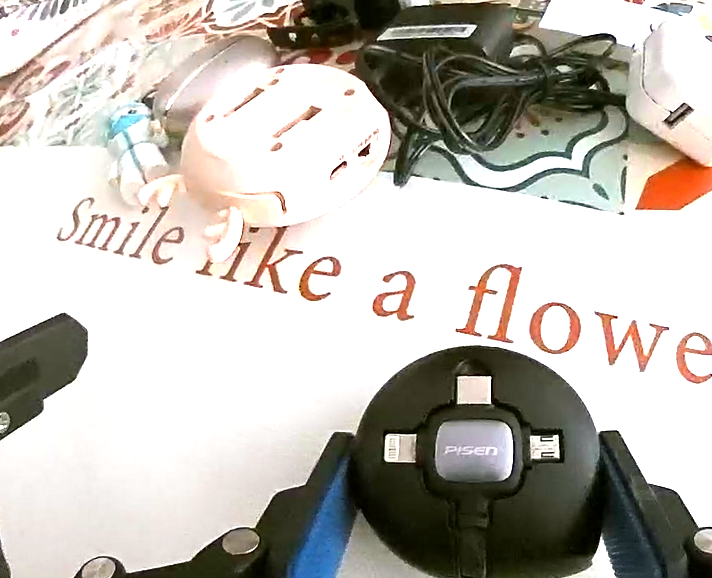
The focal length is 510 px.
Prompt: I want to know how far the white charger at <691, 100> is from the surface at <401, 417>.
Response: Approx. 5.4 in

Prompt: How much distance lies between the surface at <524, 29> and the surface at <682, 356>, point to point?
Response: Approx. 7.1 in

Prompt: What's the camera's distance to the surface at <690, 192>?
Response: Approx. 5.9 in

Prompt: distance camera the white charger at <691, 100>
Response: Approx. 5.2 in

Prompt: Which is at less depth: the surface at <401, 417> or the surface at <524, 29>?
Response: The surface at <401, 417>

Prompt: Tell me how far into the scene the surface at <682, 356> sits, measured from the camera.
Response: Approx. 4.8 in

